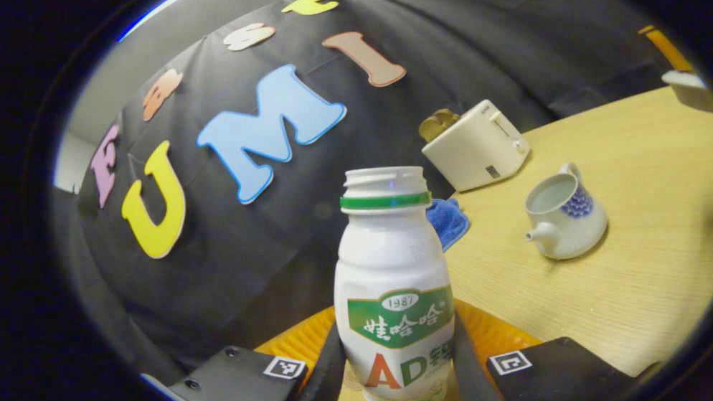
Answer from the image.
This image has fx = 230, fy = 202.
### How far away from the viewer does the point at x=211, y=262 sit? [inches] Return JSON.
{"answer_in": 20}

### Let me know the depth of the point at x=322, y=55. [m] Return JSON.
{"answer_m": 0.56}

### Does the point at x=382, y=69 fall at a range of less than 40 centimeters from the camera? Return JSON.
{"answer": false}

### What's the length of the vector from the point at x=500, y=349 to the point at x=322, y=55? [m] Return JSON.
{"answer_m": 0.78}

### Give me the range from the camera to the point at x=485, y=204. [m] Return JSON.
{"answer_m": 0.40}

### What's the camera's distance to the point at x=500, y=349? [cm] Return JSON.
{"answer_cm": 6}

